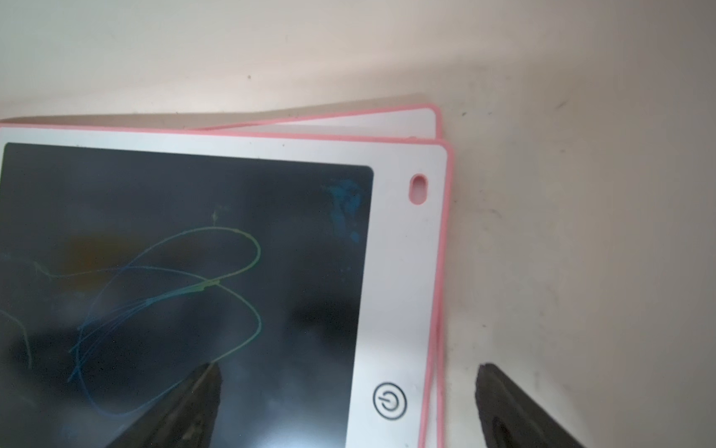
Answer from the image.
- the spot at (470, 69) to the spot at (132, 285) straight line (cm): 17.8
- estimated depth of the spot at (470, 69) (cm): 11.5
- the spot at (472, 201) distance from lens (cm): 11.6
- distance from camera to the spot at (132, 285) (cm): 13.2
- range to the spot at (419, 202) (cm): 10.6
